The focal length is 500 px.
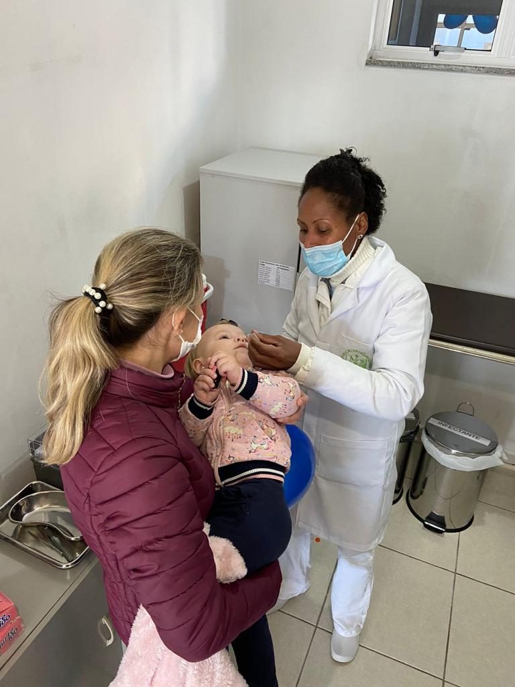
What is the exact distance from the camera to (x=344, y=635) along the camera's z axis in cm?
185

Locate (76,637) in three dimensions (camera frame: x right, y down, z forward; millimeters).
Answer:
(-492, 798, 1359)

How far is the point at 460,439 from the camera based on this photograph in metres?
2.36

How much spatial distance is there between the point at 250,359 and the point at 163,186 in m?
1.02

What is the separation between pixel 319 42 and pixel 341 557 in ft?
7.13

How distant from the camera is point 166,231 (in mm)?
1089

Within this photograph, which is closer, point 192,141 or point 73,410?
point 73,410

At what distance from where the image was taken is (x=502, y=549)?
2381mm

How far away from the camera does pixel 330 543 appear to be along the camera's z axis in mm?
2416

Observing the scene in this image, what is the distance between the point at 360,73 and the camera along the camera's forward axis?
2.25m

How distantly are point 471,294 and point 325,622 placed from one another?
5.25ft

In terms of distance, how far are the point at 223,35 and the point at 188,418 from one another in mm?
1833

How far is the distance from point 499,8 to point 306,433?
6.31ft

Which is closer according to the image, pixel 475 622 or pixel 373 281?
pixel 373 281

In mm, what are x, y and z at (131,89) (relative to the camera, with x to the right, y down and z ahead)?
(-441, -890, 1751)

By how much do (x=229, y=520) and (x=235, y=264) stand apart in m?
1.34

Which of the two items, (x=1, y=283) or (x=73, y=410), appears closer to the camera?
(x=73, y=410)

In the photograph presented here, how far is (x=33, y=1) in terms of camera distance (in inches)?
51.3

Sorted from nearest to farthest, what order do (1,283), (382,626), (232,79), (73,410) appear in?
(73,410) < (1,283) < (382,626) < (232,79)

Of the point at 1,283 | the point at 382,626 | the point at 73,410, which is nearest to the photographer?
the point at 73,410

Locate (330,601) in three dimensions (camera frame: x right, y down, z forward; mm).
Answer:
(306, 1086, 2104)

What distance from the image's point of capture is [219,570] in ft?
3.32

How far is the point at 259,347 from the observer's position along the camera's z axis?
136 centimetres
